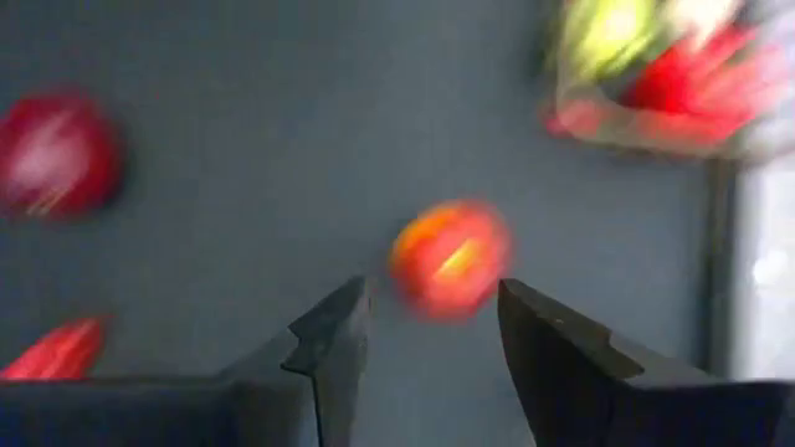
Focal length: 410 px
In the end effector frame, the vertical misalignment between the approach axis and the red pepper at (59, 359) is 13.7 cm down.
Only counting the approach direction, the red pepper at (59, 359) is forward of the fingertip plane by 14.1 cm.
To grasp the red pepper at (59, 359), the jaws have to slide left.
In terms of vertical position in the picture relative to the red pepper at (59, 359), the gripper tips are further up.
